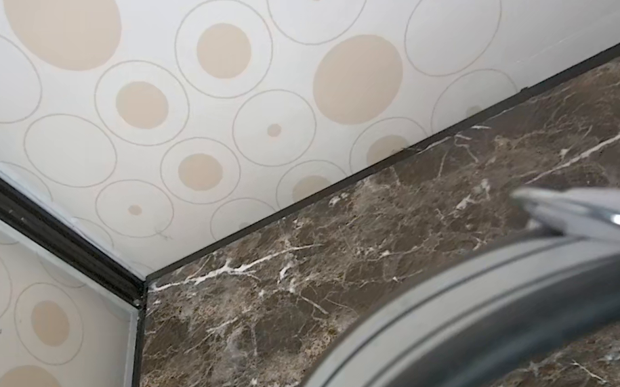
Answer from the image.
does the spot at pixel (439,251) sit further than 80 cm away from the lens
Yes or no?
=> No
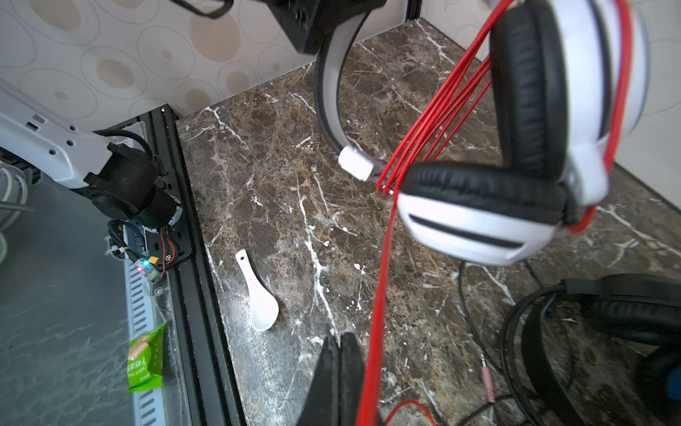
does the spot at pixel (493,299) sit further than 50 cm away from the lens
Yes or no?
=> No
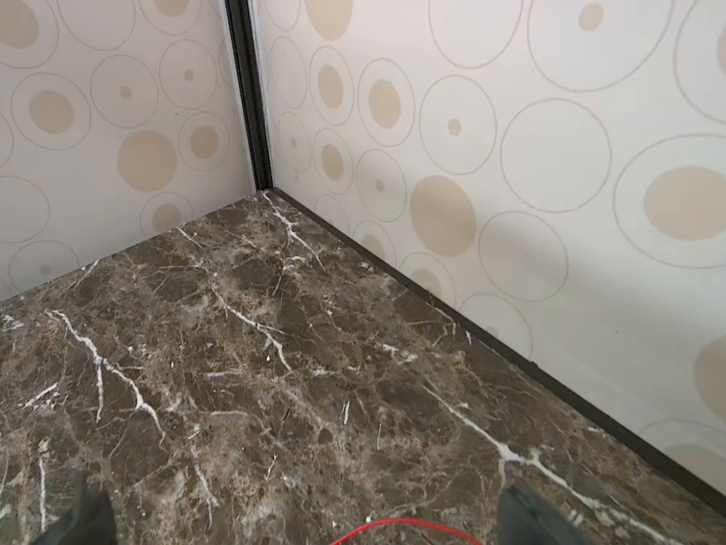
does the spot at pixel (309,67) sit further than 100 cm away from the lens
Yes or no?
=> No
